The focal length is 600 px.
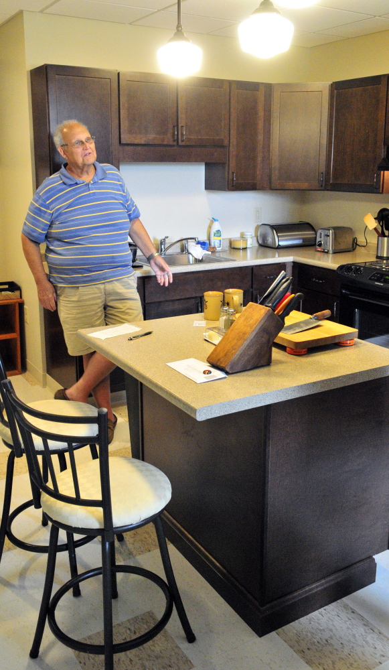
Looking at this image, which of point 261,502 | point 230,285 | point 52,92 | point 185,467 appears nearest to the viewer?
point 261,502

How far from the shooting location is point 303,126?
14.2 ft

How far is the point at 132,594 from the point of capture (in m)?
2.17

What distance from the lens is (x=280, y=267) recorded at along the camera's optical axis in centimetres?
428

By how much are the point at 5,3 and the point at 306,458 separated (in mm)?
3047

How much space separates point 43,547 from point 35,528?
39 centimetres

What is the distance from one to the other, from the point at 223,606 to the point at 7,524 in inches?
33.7

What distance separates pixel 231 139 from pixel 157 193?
648mm

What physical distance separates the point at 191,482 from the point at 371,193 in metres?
2.70

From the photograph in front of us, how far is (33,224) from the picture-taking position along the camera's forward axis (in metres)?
3.17

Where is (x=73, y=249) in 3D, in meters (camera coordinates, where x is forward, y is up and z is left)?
(3.21, 0.46, 0.64)

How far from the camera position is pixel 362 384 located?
204 cm

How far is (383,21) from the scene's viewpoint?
3846mm

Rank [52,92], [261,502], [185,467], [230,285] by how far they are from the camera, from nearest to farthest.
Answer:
[261,502]
[185,467]
[52,92]
[230,285]

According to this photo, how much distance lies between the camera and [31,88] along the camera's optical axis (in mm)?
3689

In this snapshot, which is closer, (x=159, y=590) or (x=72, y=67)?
(x=159, y=590)

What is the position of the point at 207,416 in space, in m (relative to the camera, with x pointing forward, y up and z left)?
(1.61, -0.22, -0.04)

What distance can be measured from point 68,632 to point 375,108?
352 cm

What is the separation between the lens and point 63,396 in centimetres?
344

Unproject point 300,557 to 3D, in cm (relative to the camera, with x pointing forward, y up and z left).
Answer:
(202, -75, -36)

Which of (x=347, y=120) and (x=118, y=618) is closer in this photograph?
(x=118, y=618)

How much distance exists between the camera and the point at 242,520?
1.99m
